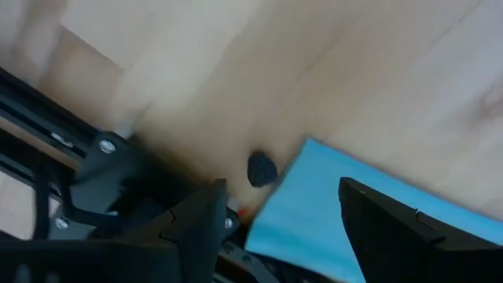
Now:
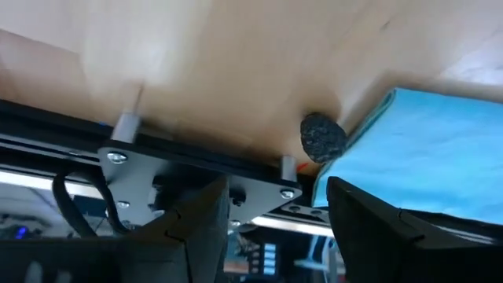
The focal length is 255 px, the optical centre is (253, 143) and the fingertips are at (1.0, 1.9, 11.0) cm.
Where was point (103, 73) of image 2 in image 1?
[130, 89]
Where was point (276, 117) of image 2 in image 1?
[232, 153]
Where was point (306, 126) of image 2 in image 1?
[252, 161]
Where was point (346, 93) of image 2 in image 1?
[279, 142]
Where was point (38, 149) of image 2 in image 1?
[34, 128]
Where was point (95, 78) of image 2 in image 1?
[121, 91]
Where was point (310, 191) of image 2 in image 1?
[243, 237]
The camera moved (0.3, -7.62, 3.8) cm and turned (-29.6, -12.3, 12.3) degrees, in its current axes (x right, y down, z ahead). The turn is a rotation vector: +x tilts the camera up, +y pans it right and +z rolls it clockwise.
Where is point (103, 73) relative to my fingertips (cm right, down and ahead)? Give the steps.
In image 1: (130, 89)
Lens distortion: small
With the camera's turn undone = (130, 89) rotated by (29.6, 12.3, -12.3) degrees = (146, -37)
Shift in y = -37 - 73 = -110 px
Pixels from centre = -37 - 143 = -180 px
Depth = (focal length * move down - pixels from centre * move ahead) / shift = (255 * (-7.62) - (-180) * 3.8) / (-110) = (-1943.1 - (-684)) / (-110) = -1259.1 / (-110) = 11.4 cm
Right of the camera = (x - centre x) * depth / focal length = (103 - 253) * 11.4 / 255 = -6.7 cm
Down from the camera = (y - centre y) * depth / focal length = (73 - 143) * 11.4 / 255 = -3.1 cm
From the fingertips = (right, down, depth) - fingertips = (-6.7, -3.1, 11.4) - (1.0, 1.9, 11.0) = (-7.7, -5.0, 0.4) cm
If I closed now, would that point be between the fingertips? no
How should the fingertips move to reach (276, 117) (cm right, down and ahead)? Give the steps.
In image 1: (232, 153)
Lens distortion: small
With the camera's turn undone = (232, 153) rotated by (29.6, 12.3, -12.3) degrees = (276, 10)
Shift in y = 10 - 117 = -107 px
Pixels from centre = 10 - 143 = -133 px
Depth = (focal length * move down - pixels from centre * move ahead) / shift = (255 * (-7.62) - (-133) * 3.8) / (-107) = (-1943.1 - (-505.4)) / (-107) = -1437.7 / (-107) = 13.4 cm
Right of the camera = (x - centre x) * depth / focal length = (276 - 253) * 13.4 / 255 = 1.2 cm
Down from the camera = (y - centre y) * depth / focal length = (117 - 143) * 13.4 / 255 = -1.4 cm
From the fingertips = (right, down, depth) - fingertips = (1.2, -1.4, 13.4) - (1.0, 1.9, 11.0) = (0.2, -3.3, 2.4) cm
If I closed now, would that point be between the fingertips? no
